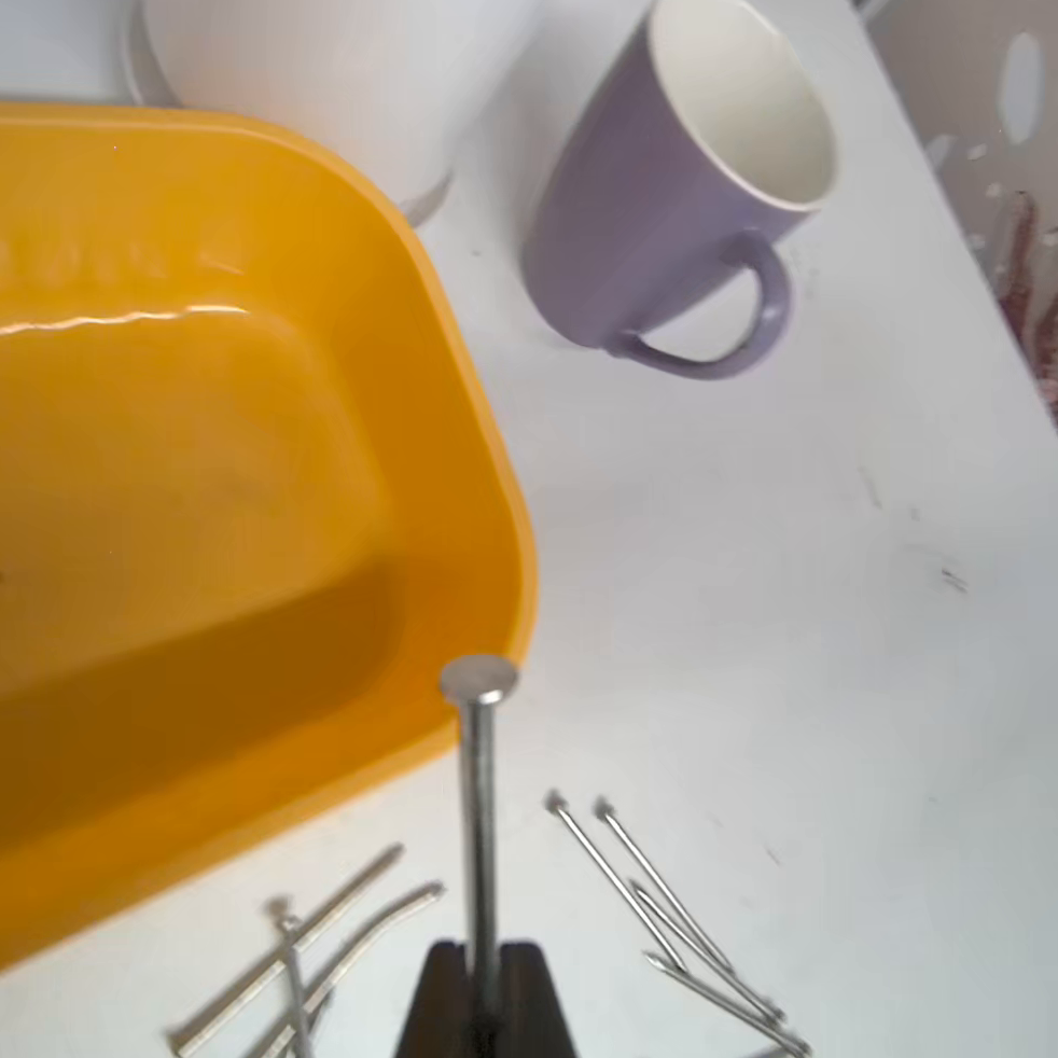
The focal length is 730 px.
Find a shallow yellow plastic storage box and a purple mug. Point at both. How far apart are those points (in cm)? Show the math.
Shallow yellow plastic storage box: pixel (3, 534), depth ≈ 19.5 cm
Purple mug: pixel (694, 170), depth ≈ 22.2 cm
Difference in the image plane ≈ 22.0 cm
Depth difference = 22.2 - 19.5 = 2.7 cm
Straight-line distance = √(difference in the image plane² + depth difference²) = √(22.0² + 2.7²) = 22.2 cm
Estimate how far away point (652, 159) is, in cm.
22.9
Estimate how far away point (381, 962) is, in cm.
21.2
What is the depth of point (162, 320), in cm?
22.7
